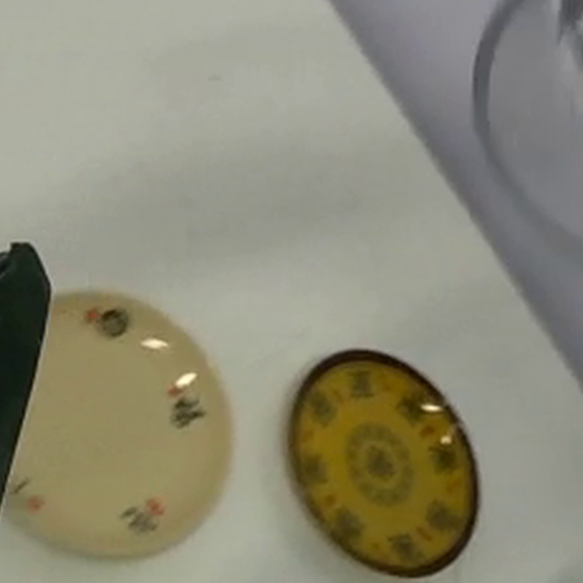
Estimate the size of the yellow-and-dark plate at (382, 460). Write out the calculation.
Physical size ≈ 15.0 cm
Opposite edges: (330, 360), (437, 572)
Apparent size = √((437 − 330)² + (572 − 360)²) = 237 px
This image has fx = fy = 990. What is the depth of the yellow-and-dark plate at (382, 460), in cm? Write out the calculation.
Depth = focal length × physical size / apparent size = 990 × 15.0 / 237 = 62.7 cm
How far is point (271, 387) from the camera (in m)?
0.640
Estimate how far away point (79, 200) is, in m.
0.633
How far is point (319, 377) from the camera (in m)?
0.655
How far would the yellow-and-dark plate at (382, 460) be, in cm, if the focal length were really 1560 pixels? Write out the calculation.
Depth = focal length × physical size / apparent size = 1560 × 15.0 / 237 = 98.7 cm
